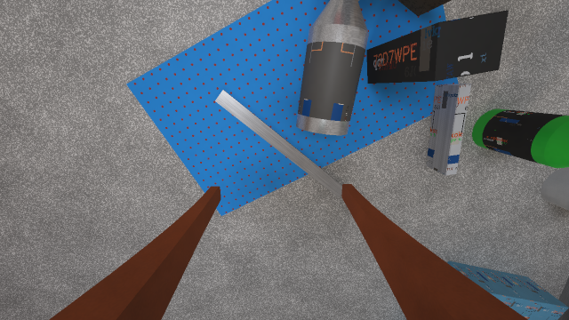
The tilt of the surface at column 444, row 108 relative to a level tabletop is 90 degrees.
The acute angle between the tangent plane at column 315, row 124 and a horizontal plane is 29 degrees.
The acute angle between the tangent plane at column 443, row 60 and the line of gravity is 90 degrees.
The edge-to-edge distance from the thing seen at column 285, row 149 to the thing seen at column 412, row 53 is 11.9 cm.
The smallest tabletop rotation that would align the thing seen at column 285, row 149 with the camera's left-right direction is 40 degrees.
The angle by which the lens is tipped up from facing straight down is 19 degrees.
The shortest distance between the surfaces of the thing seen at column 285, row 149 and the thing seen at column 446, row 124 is 11.9 cm.
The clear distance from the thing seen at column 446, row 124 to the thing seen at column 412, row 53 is 4.2 cm.
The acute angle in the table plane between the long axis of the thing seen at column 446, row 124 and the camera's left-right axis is 83 degrees.
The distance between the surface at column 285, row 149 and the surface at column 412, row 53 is 16.7 cm.
